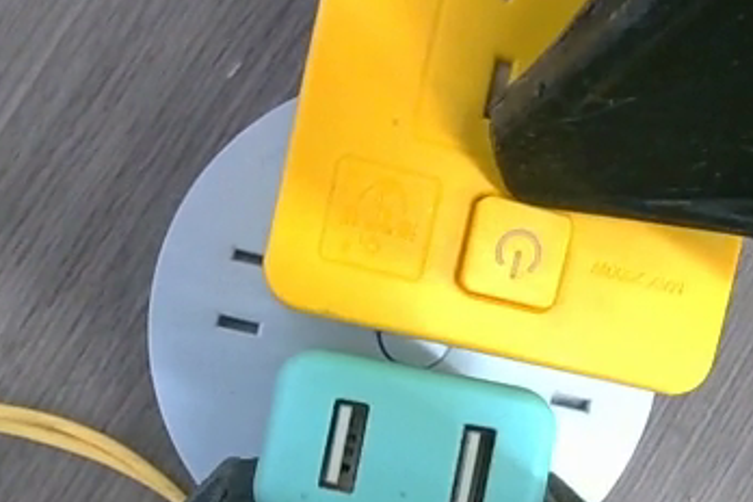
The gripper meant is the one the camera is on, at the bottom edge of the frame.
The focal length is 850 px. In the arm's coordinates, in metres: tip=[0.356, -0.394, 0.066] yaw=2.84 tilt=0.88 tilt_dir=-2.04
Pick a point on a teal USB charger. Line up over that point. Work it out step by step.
Teal USB charger: pixel (388, 455)
Where the gripper would land: (391, 483)
Offset right in the picture ≈ -0.007 m
Offset up in the picture ≈ 0.008 m
Picture right, in the arm's axes = (cos(yaw), sin(yaw)) = (cos(2.84), sin(2.84)) = (-0.955, 0.297)
Picture up, in the arm's axes = (-sin(yaw), cos(yaw)) = (-0.297, -0.955)
Move = offset right * picture right + offset up * picture up = -0.007 * (-0.955, 0.297) + 0.008 * (-0.297, -0.955) = (0.004, -0.010) m
Target = tip + move = (0.356, -0.394) + (0.004, -0.010) = (0.360, -0.404) m
Length of the move = sqrt(0.004^2 + (-0.010)^2) = 0.011 m
Lined up already (within 0.02 m)? 0.011 < 0.02, so yes
